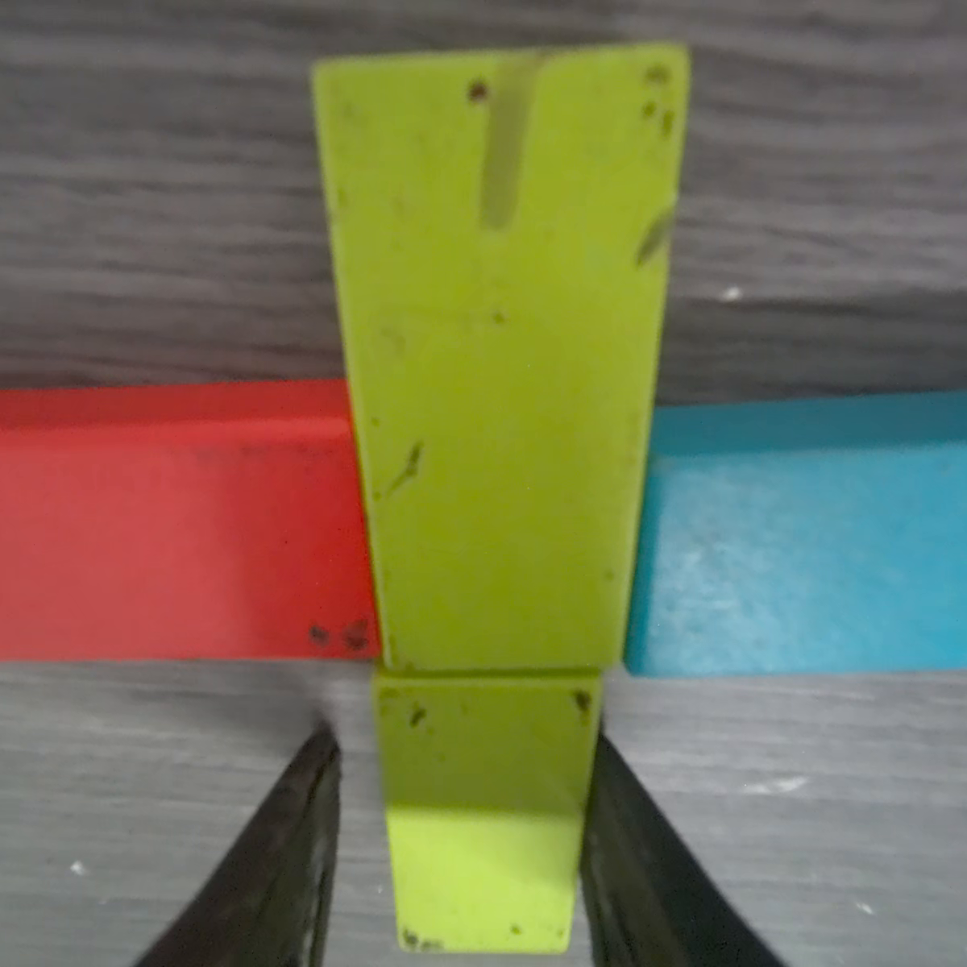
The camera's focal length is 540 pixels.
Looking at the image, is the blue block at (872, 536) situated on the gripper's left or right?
Right.
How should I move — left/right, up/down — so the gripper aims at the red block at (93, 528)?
Left 0.04 m and up 0.05 m.
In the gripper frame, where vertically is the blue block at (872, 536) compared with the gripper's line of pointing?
Up 0.05 m.
